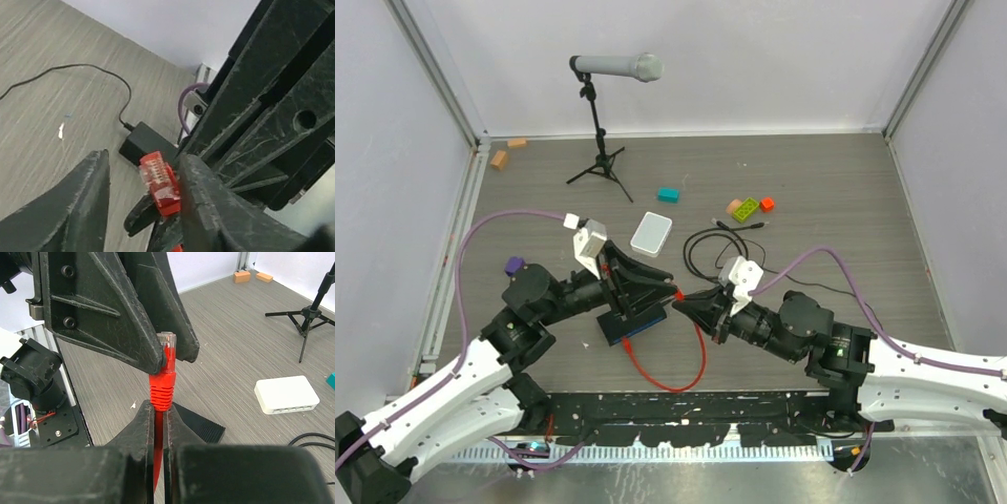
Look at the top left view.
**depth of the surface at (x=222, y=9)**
75.3 centimeters

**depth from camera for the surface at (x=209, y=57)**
81.3 centimeters

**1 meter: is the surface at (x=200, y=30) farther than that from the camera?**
no

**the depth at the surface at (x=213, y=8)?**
75.6 centimeters

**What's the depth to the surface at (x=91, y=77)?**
66.3 centimeters

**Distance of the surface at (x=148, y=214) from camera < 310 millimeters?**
yes

